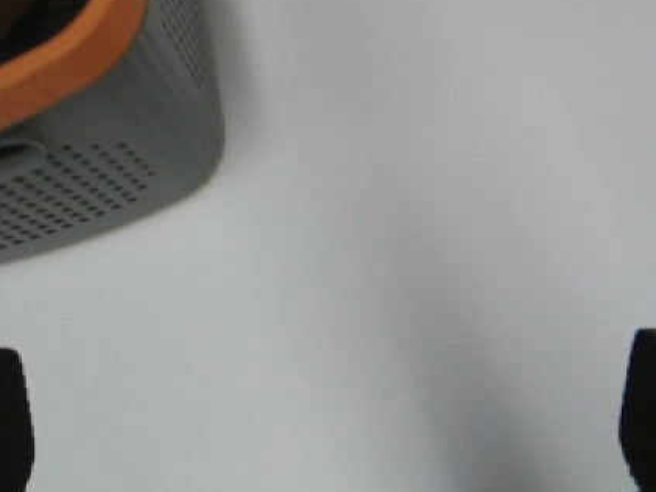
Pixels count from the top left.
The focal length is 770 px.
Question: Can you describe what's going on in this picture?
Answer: A grey container with small perforations and an orange rim sits at the upper left on a plain, pale surface, with something dark inside it. Two black gripper fingers show at the lower left and right edges. The rest of the surface is bare apart from soft shadows.

Question: Please tell me the depth of the grey basket at 56,195 as seen from the camera.
Answer: Roughly 40.7 cm

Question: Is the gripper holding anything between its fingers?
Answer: No, there is nothing between the fingers.

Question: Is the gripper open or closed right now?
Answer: The gripper is open, with its two black fingers spread wide apart.

